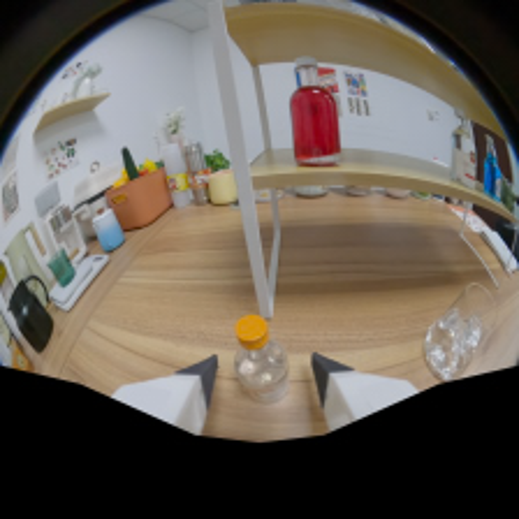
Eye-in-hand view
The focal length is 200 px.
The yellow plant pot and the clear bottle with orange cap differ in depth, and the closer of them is the clear bottle with orange cap.
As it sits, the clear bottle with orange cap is 9.8 cm tall.
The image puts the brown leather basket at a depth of 48.7 cm.
